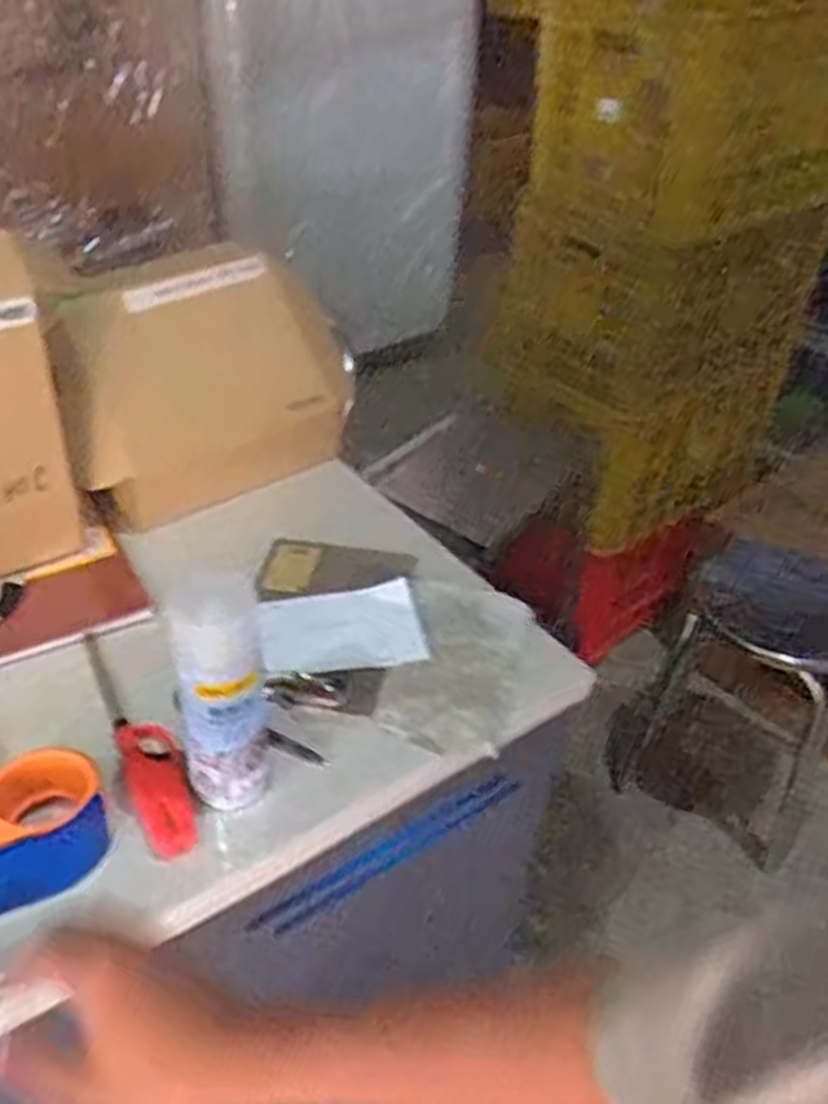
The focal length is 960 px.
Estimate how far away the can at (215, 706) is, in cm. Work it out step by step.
Edges: (203, 571), (242, 809)
Actual size ≈ 18.6 cm
Apparent size = √((242 - 203)² + (809 - 571)²) = 241 px
Distance = focal length × actual size / apparent size = 960 × 18.6 / 241 = 74.1 cm
